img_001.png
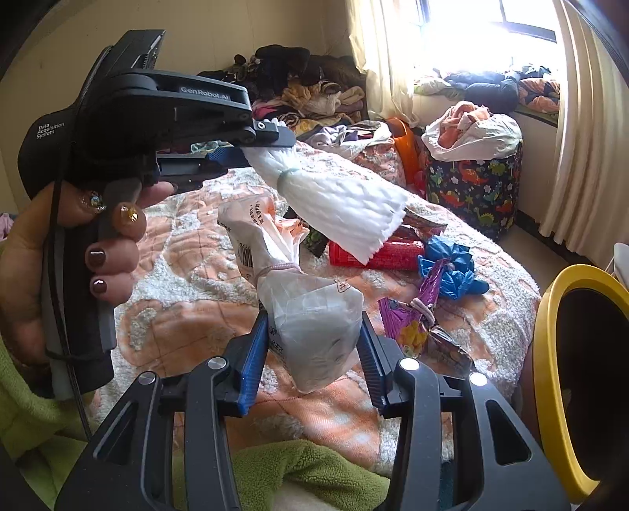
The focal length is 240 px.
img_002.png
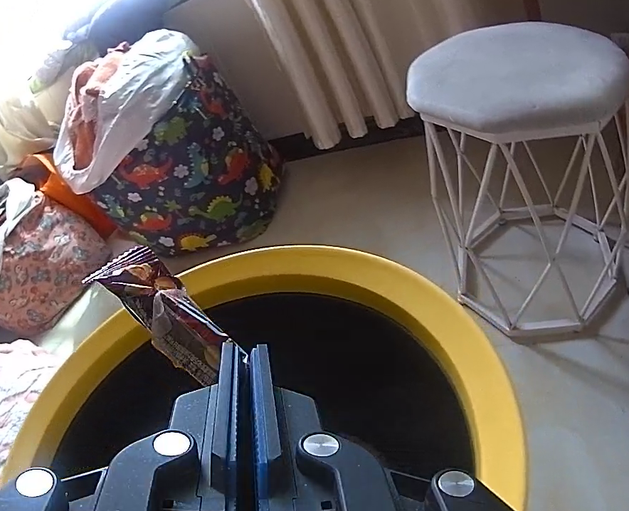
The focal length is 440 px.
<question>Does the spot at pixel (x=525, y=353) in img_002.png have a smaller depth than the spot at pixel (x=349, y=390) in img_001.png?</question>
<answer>no</answer>
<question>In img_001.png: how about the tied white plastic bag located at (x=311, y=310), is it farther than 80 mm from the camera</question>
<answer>yes</answer>
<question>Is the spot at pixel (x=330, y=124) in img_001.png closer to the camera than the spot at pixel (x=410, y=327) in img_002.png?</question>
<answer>no</answer>
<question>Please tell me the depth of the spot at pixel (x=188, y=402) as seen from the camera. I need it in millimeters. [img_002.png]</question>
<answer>96 mm</answer>
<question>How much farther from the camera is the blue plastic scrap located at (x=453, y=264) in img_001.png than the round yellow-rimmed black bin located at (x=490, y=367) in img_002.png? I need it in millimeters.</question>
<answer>38 mm</answer>
